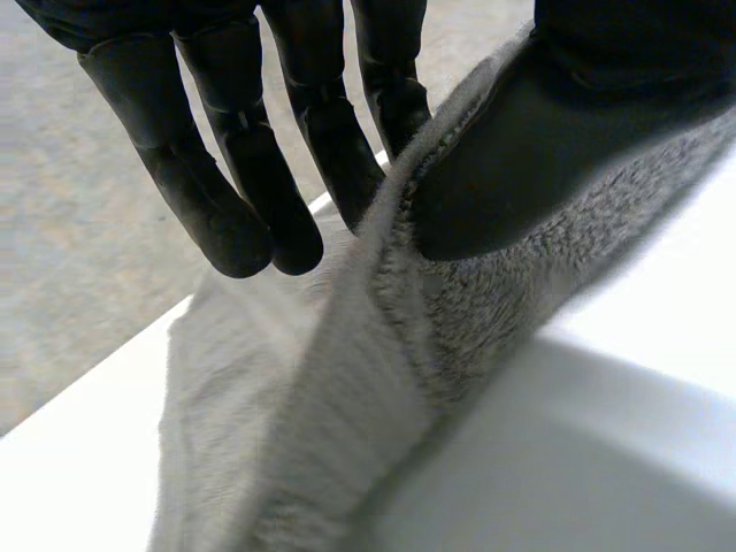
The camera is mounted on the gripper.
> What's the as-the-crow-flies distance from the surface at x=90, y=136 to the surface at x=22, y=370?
It comes to 29.0 cm.
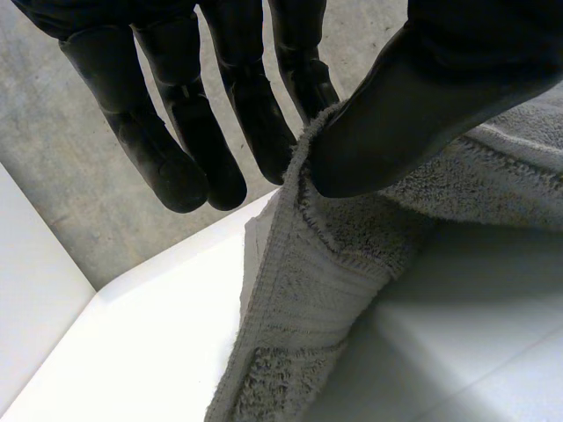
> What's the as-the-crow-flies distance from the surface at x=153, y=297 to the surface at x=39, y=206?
It comes to 30.8 cm.
